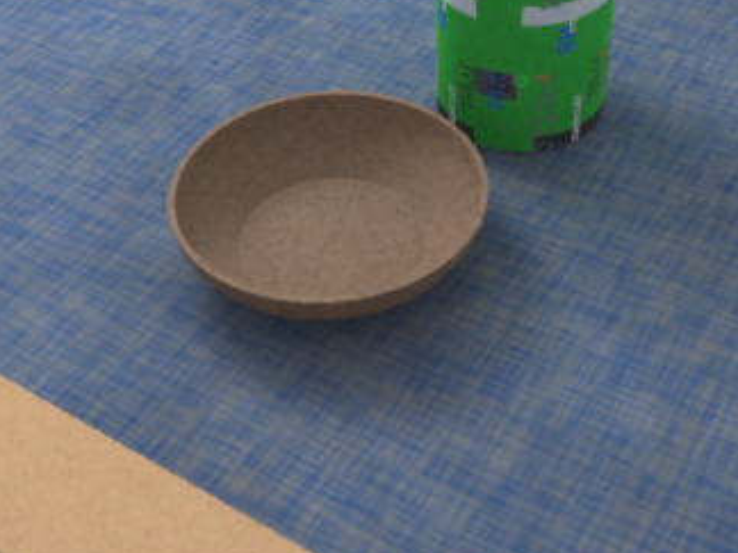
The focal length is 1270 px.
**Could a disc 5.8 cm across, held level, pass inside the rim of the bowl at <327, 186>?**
Yes

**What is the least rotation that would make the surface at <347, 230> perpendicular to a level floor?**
90 degrees

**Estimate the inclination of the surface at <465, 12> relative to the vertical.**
0 degrees

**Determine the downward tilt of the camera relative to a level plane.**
45 degrees

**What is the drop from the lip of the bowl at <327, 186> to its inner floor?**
2.8 cm

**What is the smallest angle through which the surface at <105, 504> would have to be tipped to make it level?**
0 degrees

